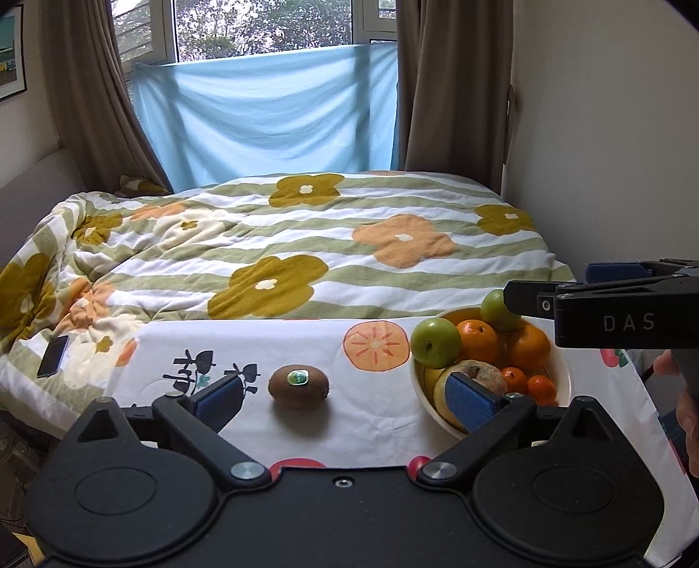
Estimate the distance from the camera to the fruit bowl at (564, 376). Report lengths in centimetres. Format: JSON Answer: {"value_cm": 31.2}
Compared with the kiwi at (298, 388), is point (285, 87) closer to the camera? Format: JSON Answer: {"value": false}
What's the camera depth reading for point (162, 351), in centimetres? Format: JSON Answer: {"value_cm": 39.2}
